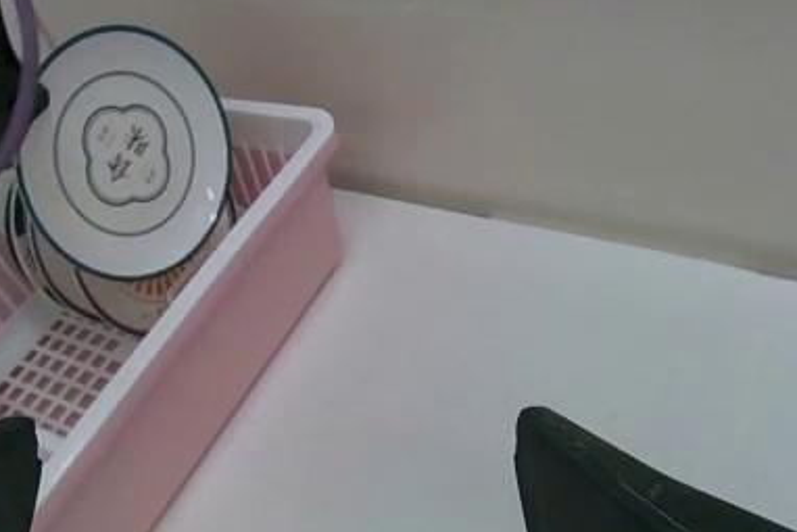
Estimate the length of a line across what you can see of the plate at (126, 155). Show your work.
Physical size ≈ 17.4 cm
Opposite edges: (99, 274), (160, 36)
Size in the image = √((160 - 99)² + (274 - 36)²) = 246 px
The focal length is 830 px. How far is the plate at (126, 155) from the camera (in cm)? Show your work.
Depth = focal length × physical size / size in the image = 830 × 17.4 / 246 = 58.7 cm
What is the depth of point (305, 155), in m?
0.643
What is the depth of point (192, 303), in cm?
56.5
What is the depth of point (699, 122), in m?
0.574
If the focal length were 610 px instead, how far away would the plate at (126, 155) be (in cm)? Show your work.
Depth = focal length × physical size / size in the image = 610 × 17.4 / 246 = 43.1 cm
